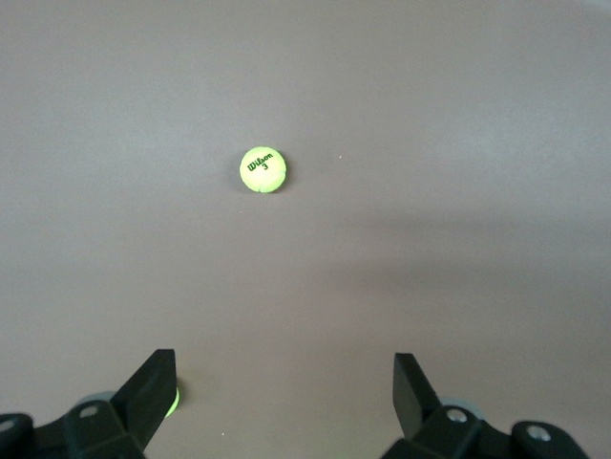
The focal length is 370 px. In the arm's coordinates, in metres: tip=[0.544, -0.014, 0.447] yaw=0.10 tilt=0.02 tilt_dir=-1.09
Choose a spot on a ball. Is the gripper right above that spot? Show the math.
Ball: at (263, 166)
Where the gripper would land: (300, 241)
Error right in the picture: about -0.048 m
Error up in the picture: about 0.118 m
Picture right, in the arm's axes = (cos(yaw), sin(yaw)) = (cos(0.10), sin(0.10)) = (0.995, 0.100)
Picture up, in the arm's axes = (-sin(yaw), cos(yaw)) = (-0.100, 0.995)
Move = error right * picture right + error up * picture up = -0.048 * (0.995, 0.100) + 0.118 * (-0.100, 0.995) = (-0.060, 0.113) m
Goal = tip + move = (0.544, -0.014) + (-0.060, 0.113) = (0.484, 0.099) m
Distance to move = sqrt((-0.060)^2 + 0.113^2) = 0.128 m
Lined up (within 0.02 m)? 0.128 >= 0.02, so no
